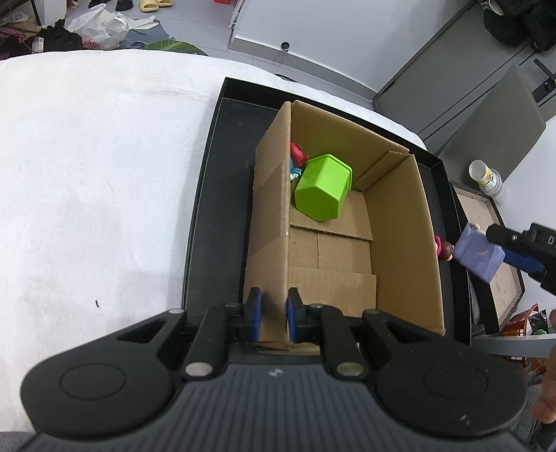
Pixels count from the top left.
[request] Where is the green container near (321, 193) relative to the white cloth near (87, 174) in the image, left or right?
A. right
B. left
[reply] A.
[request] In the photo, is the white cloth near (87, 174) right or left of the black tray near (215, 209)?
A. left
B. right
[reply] A.
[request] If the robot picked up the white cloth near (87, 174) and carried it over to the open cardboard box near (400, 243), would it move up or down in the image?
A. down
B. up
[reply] A.
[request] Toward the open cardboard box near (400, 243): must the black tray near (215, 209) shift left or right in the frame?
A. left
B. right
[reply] B.
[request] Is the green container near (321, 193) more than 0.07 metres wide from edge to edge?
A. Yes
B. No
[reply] B.
